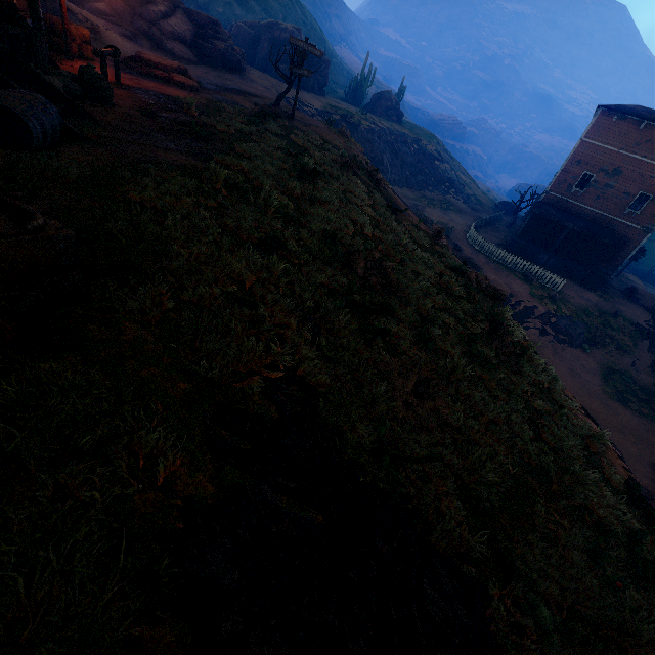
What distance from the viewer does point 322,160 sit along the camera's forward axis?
459 inches

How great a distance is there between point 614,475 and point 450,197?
40277 millimetres

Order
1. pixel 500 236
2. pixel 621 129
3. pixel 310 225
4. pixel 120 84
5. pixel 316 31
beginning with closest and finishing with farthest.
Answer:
pixel 310 225 < pixel 120 84 < pixel 621 129 < pixel 500 236 < pixel 316 31

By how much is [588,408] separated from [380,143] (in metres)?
32.4

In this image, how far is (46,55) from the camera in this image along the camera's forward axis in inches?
311

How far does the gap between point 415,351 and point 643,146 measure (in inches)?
1205

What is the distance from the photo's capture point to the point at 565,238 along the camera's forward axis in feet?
91.2

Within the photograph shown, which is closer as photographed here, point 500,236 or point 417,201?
point 500,236

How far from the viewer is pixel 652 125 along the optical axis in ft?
74.9

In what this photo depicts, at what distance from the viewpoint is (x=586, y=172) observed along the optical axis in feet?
83.8

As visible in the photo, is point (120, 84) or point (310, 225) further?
point (120, 84)

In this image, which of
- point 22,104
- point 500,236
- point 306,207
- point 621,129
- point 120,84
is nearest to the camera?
point 22,104

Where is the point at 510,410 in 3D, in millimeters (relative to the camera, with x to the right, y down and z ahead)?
(3345, 1527, 5996)

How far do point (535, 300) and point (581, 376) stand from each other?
5665 millimetres

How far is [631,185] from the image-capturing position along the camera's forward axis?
2447 cm

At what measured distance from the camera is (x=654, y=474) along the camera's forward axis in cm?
1438

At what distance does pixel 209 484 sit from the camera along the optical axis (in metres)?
1.64

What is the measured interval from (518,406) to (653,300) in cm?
3112

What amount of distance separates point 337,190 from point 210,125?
4394 mm

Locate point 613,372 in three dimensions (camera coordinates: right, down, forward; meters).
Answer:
(18.37, 2.86, 21.03)

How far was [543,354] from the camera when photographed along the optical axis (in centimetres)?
1986

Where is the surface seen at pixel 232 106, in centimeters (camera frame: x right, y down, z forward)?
(-418, -973, 1445)

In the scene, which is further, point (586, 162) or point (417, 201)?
point (417, 201)
